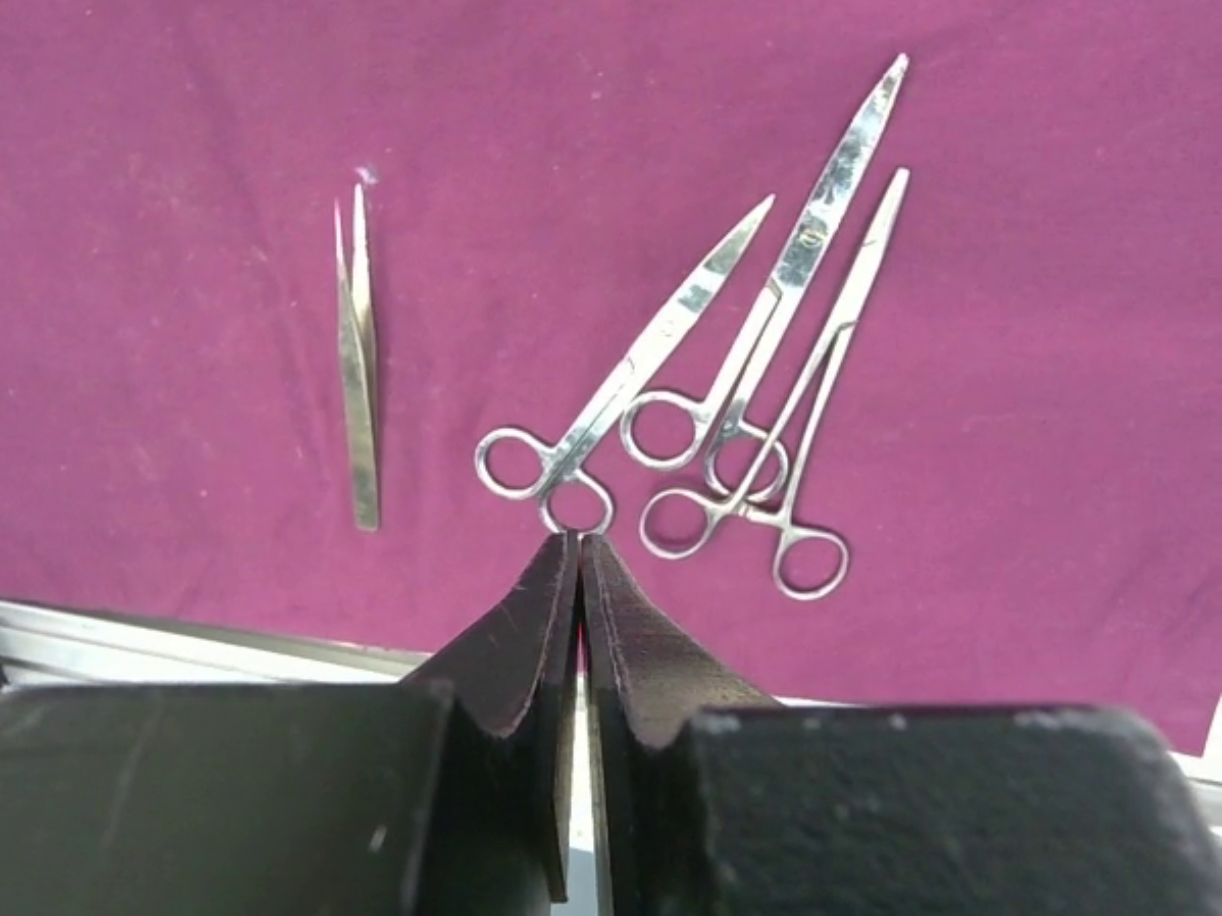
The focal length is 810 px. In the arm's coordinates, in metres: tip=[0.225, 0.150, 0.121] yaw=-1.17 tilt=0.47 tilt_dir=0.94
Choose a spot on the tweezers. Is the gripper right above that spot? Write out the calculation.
Tweezers: pixel (358, 360)
Spot straight below the gripper: (654, 394)
Offset right in the image ≈ -0.087 m
Offset up in the image ≈ 0.003 m
Image right, in the arm's axes = (cos(yaw), sin(yaw)) = (cos(-1.17), sin(-1.17)) = (0.390, -0.921)
Image up, in the arm's axes = (-sin(yaw), cos(yaw)) = (0.921, 0.390)
Move = offset right × image right + offset up × image up = -0.087 × (0.390, -0.921) + 0.003 × (0.921, 0.390) = (-0.031, 0.081) m
Goal = tip + move = (0.225, 0.150) + (-0.031, 0.081) = (0.194, 0.231) m
Length of the move = √((-0.031)² + 0.081²) = 0.087 m
Lined up (within 0.02 m)? 0.087 ≥ 0.02, so no
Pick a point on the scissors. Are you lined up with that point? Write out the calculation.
Scissors: pixel (835, 341)
Spot straight below the gripper: (654, 394)
Offset right in the image ≈ 0.045 m
Offset up in the image ≈ 0.019 m
Image right, in the arm's axes = (cos(yaw), sin(yaw)) = (cos(-1.17), sin(-1.17)) = (0.390, -0.921)
Image up, in the arm's axes = (-sin(yaw), cos(yaw)) = (0.921, 0.390)
Move = offset right × image right + offset up × image up = 0.045 × (0.390, -0.921) + 0.019 × (0.921, 0.390) = (0.035, -0.034) m
Goal = tip + move = (0.225, 0.150) + (0.035, -0.034) = (0.260, 0.116) m
Length of the move = √(0.035² + (-0.034)²) = 0.049 m
Lined up (within 0.02 m)? 0.049 ≥ 0.02, so no
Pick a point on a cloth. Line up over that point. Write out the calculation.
Cloth: pixel (145, 127)
Spot straight below the gripper: (654, 394)
Offset right in the image ≈ -0.142 m
Offset up in the image ≈ 0.065 m
Image right, in the arm's axes = (cos(yaw), sin(yaw)) = (cos(-1.17), sin(-1.17)) = (0.390, -0.921)
Image up, in the arm's axes = (-sin(yaw), cos(yaw)) = (0.921, 0.390)
Move = offset right × image right + offset up × image up = -0.142 × (0.390, -0.921) + 0.065 × (0.921, 0.390) = (0.004, 0.156) m
Goal = tip + move = (0.225, 0.150) + (0.004, 0.156) = (0.229, 0.306) m
Length of the move = √(0.004² + 0.156²) = 0.156 m
Lined up to begin with (within 0.02 m)? 0.156 ≥ 0.02, so no
